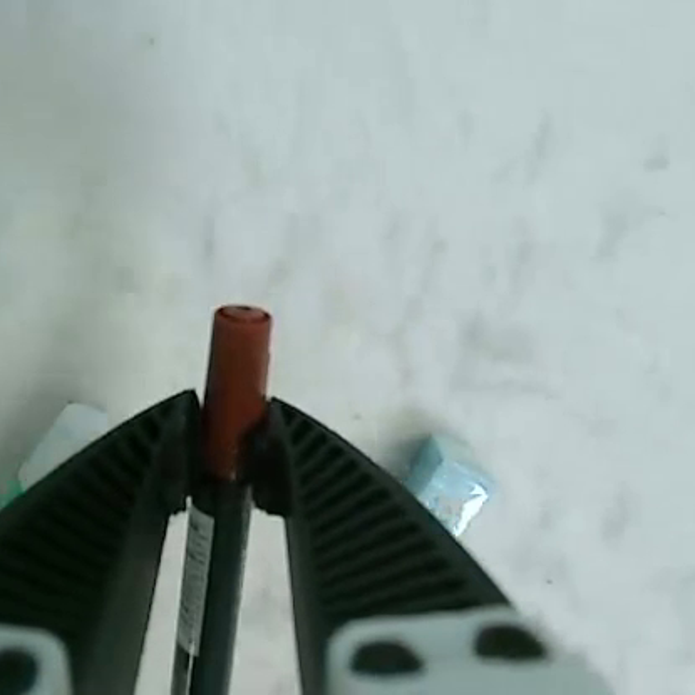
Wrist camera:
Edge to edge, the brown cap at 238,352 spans 1.0 centimeters.
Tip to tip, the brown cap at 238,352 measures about 3.0 centimeters.
